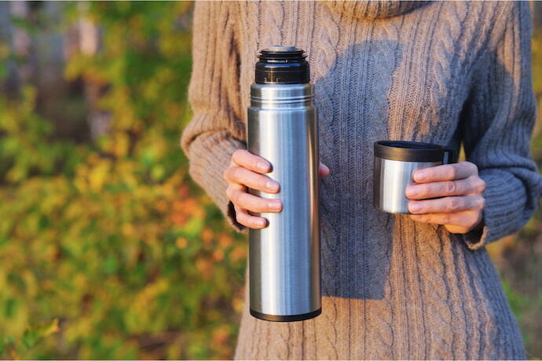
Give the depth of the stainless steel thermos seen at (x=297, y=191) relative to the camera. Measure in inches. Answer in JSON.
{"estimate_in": 41.9}

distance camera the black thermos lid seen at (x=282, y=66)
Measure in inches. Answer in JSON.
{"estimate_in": 40.6}

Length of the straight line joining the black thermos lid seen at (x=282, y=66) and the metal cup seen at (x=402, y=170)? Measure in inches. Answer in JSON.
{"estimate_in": 7.1}

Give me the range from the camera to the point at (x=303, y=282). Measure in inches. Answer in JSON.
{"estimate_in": 42.7}

